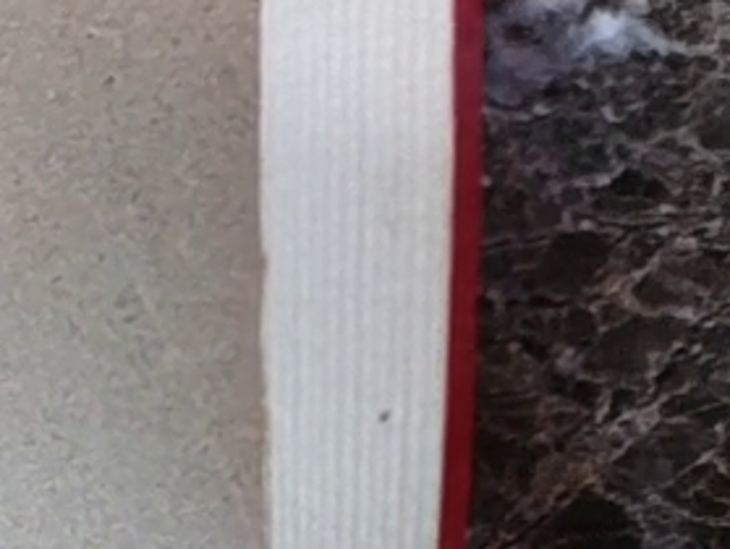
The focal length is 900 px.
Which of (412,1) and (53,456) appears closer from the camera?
(412,1)

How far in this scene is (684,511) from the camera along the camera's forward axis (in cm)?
8.6

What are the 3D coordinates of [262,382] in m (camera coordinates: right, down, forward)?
(-0.010, 0.011, 0.088)

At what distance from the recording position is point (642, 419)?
8.6 centimetres

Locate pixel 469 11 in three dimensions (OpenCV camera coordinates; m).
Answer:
(0.009, -0.024, 0.078)

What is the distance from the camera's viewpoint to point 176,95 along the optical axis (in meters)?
0.09

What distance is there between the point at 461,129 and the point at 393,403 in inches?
0.96

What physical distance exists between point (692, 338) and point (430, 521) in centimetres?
3.1

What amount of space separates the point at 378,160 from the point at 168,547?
0.05 m

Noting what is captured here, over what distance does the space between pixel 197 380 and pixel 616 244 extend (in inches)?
1.73

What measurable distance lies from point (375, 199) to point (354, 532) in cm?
3.0

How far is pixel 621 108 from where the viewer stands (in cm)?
8.3

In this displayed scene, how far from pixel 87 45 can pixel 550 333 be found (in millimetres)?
55

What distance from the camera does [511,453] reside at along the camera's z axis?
90 millimetres

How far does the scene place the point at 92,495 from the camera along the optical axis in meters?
0.09

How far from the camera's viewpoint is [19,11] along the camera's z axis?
0.09 m

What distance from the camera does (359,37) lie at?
7.4 centimetres

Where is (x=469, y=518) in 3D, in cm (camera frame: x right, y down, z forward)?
(1.1, 2.6, 9.1)

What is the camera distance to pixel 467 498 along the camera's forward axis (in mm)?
86
